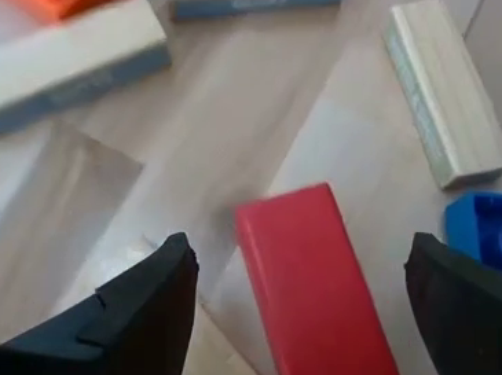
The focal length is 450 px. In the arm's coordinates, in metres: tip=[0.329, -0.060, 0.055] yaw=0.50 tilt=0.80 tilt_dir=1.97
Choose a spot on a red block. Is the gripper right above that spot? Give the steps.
Red block: pixel (312, 300)
Spot straight below the gripper: (291, 271)
Error right in the picture ≈ 0.006 m
Error up in the picture ≈ -0.008 m
Picture right, in the arm's axes = (cos(yaw), sin(yaw)) = (cos(0.50), sin(0.50)) = (0.878, 0.479)
Picture up, in the arm's axes = (-sin(yaw), cos(yaw)) = (-0.479, 0.878)
Move = error right × picture right + error up × picture up = 0.006 × (0.878, 0.479) + (-0.008) × (-0.479, 0.878) = (0.009, -0.004) m
Goal = tip + move = (0.329, -0.060) + (0.009, -0.004) = (0.338, -0.064) m
Distance to move = √(0.009² + (-0.004)²) = 0.010 m
Lined up (within 0.02 m)? 0.010 < 0.02, so yes
